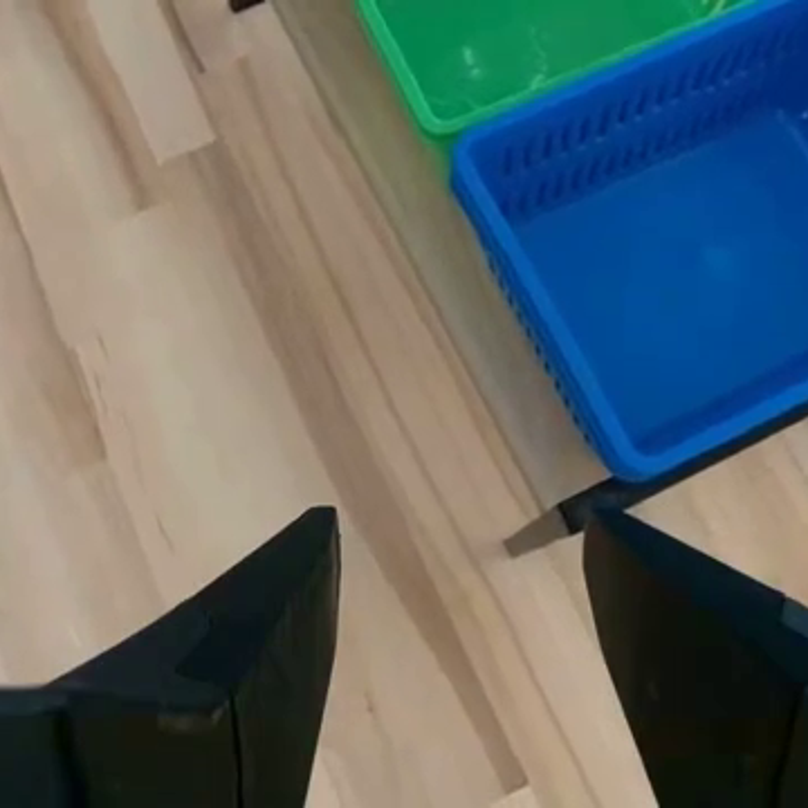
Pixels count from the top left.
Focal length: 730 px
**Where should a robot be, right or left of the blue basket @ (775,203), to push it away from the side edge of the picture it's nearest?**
Right

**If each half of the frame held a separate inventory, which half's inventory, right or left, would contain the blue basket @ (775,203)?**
Right

